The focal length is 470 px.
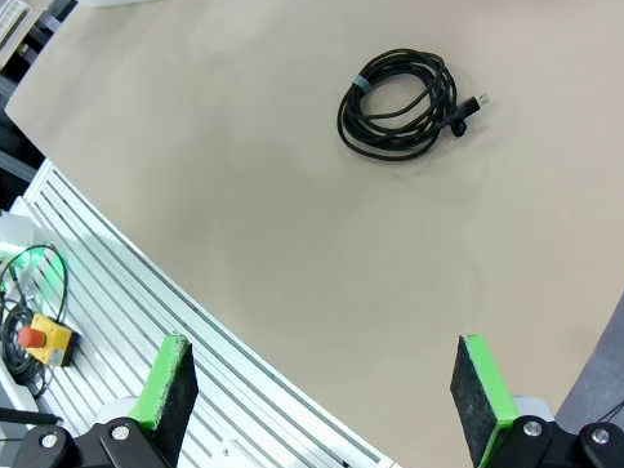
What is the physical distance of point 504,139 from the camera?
434 mm

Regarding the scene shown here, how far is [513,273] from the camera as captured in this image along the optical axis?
392 mm

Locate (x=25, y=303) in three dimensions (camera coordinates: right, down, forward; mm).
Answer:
(-617, 152, 864)

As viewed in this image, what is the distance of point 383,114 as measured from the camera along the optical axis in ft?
1.626

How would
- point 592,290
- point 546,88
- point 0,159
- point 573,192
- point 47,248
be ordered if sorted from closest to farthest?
point 592,290, point 573,192, point 546,88, point 47,248, point 0,159

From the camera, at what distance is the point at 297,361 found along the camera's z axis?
446 millimetres

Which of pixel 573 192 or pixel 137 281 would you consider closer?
pixel 573 192

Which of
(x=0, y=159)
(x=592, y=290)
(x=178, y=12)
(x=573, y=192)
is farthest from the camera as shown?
(x=0, y=159)

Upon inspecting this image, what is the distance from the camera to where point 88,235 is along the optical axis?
85.9 centimetres

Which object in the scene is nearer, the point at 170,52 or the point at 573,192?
the point at 573,192

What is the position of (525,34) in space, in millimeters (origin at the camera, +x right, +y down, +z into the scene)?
(243, -227, 459)

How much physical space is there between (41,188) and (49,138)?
10.99 inches

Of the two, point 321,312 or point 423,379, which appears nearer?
point 423,379

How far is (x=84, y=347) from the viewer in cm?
77.3

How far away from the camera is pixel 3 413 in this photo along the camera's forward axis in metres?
0.583

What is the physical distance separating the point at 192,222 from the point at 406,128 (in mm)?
276

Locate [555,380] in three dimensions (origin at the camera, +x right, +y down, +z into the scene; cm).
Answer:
(20.8, 12.6, 34.8)

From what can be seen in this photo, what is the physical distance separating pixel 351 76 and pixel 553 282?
32.5 centimetres

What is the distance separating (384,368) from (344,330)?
0.054m

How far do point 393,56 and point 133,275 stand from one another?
0.560m

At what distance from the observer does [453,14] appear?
50.4 cm

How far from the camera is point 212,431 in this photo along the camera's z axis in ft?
2.020

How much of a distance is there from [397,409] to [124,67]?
2.285 ft
